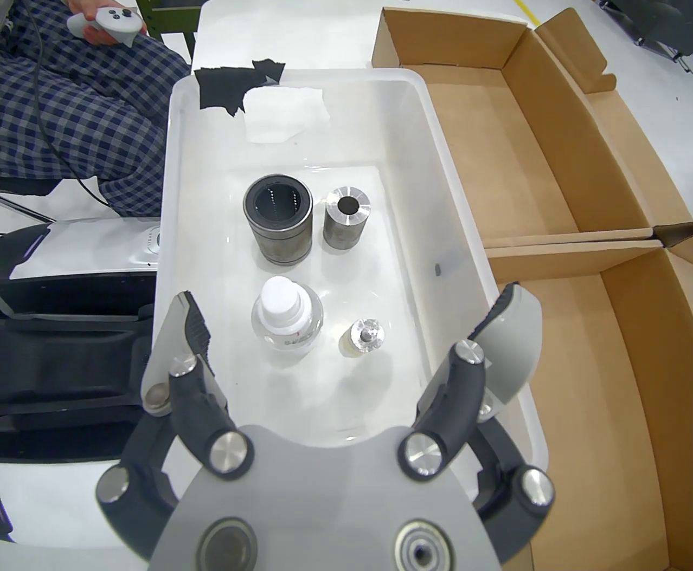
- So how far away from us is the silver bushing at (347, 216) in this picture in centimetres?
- 21.0 cm
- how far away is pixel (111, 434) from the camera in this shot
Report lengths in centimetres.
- 42.9 cm
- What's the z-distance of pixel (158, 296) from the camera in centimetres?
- 12.9 cm
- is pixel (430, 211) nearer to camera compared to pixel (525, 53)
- Yes
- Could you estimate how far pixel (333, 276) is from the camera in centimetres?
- 24.8 cm
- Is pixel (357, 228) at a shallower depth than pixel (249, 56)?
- Yes
